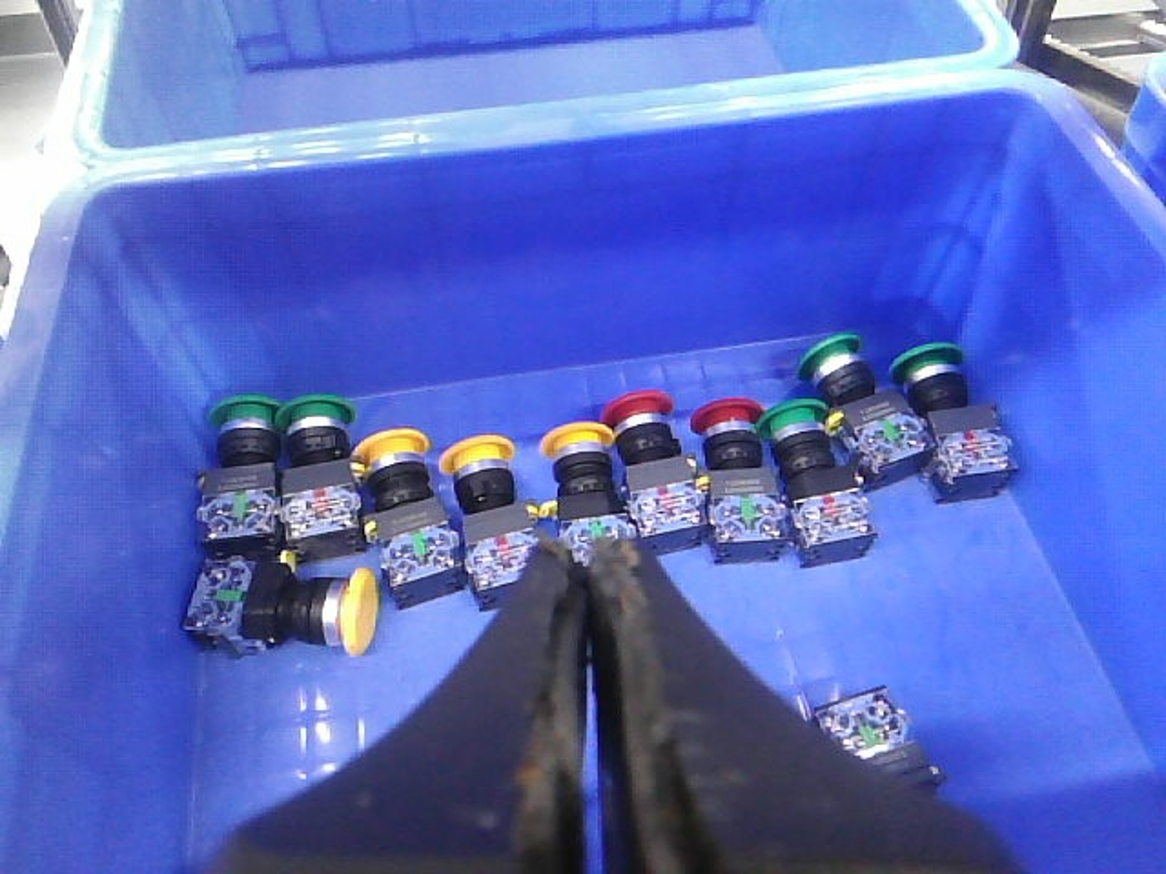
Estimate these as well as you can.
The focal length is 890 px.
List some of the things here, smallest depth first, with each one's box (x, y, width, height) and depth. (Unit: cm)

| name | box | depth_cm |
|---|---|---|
| blue plastic bin | [0, 73, 1166, 801] | 43.8 |
| blue plastic bin | [71, 0, 946, 164] | 49.8 |

